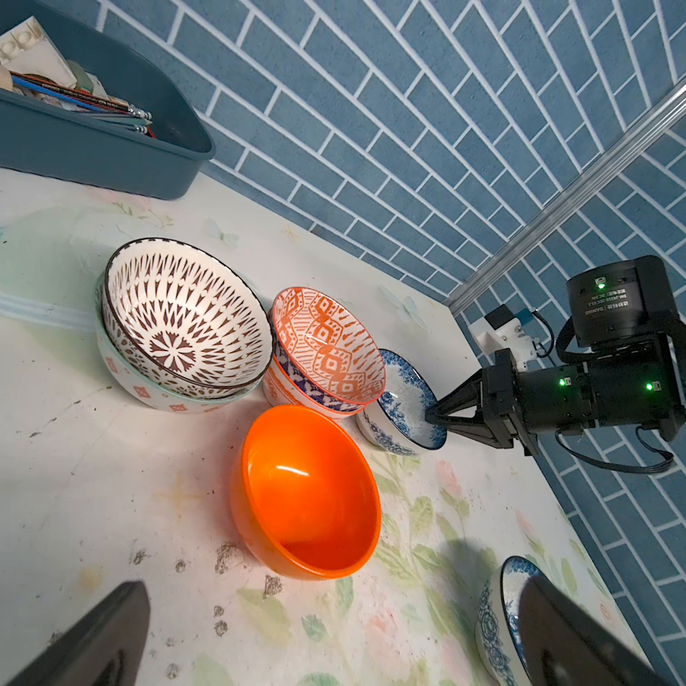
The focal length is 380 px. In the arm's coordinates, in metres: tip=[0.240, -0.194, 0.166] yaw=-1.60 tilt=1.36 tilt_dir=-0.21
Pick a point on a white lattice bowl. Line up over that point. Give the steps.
White lattice bowl: at (185, 318)
Going straight down, the gripper lands: below the picture
Gap right in the picture ≈ -0.041 m
Gap up in the picture ≈ 0.207 m
Picture right, in the arm's axes = (cos(yaw), sin(yaw)) = (cos(-1.60), sin(-1.60)) = (-0.029, -1.000)
Picture up, in the arm's axes = (-sin(yaw), cos(yaw)) = (1.000, -0.029)
Move = gap right × picture right + gap up × picture up = -0.041 × (-0.029, -1.000) + 0.207 × (1.000, -0.029) = (0.208, 0.035) m
Target = tip + move = (0.240, -0.194) + (0.208, 0.035) = (0.448, -0.159) m
Length of the move = √(0.208² + 0.035²) = 0.211 m
Lined up before the move (within 0.02 m)? 0.211 ≥ 0.02, so no
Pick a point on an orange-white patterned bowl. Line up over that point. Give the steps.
Orange-white patterned bowl: at (326, 349)
Going straight down, the gripper lands: below the picture
Gap right in the picture ≈ 0.087 m
Gap up in the picture ≈ 0.254 m
Picture right, in the arm's axes = (cos(yaw), sin(yaw)) = (cos(-1.60), sin(-1.60)) = (-0.029, -1.000)
Picture up, in the arm's axes = (-sin(yaw), cos(yaw)) = (1.000, -0.029)
Move = gap right × picture right + gap up × picture up = 0.087 × (-0.029, -1.000) + 0.254 × (1.000, -0.029) = (0.251, -0.094) m
Target = tip + move = (0.240, -0.194) + (0.251, -0.094) = (0.491, -0.288) m
Length of the move = √(0.251² + (-0.094)²) = 0.268 m
Lined up before the move (within 0.02 m)? 0.268 ≥ 0.02, so no
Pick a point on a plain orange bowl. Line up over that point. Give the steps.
Plain orange bowl: at (303, 489)
Going straight down, the gripper lands: below the picture
Gap right in the picture ≈ 0.086 m
Gap up in the picture ≈ 0.122 m
Picture right, in the arm's axes = (cos(yaw), sin(yaw)) = (cos(-1.60), sin(-1.60)) = (-0.029, -1.000)
Picture up, in the arm's axes = (-sin(yaw), cos(yaw)) = (1.000, -0.029)
Move = gap right × picture right + gap up × picture up = 0.086 × (-0.029, -1.000) + 0.122 × (1.000, -0.029) = (0.120, -0.090) m
Target = tip + move = (0.240, -0.194) + (0.120, -0.090) = (0.360, -0.284) m
Length of the move = √(0.120² + (-0.090)²) = 0.150 m
Lined up before the move (within 0.02 m)? 0.150 ≥ 0.02, so no
